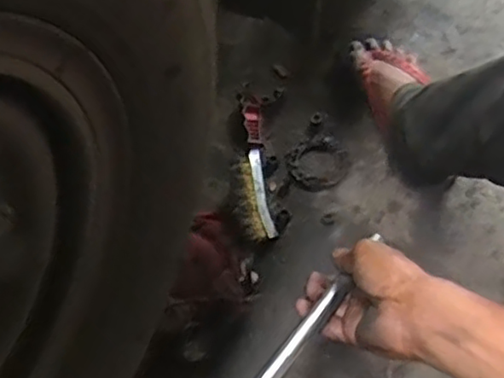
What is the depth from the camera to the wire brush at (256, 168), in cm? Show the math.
Edges: (249, 98), (269, 239)
Real span parallel to the image plane: about 19.7 cm
Span in the image = sqrt((269 - 249)^2 + (239 - 98)^2) = 142 px
Focal length: about 640 px
Distance = focal length * real span / span in the image = 640 * 19.7 / 142 = 88.8 cm
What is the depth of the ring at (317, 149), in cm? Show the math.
Edges: (286, 163), (349, 163)
Real span parallel to the image plane: about 8.9 cm
Span in the image = 349 - 286 = 63 px
Distance = focal length * real span / span in the image = 640 * 8.9 / 63 = 90.4 cm
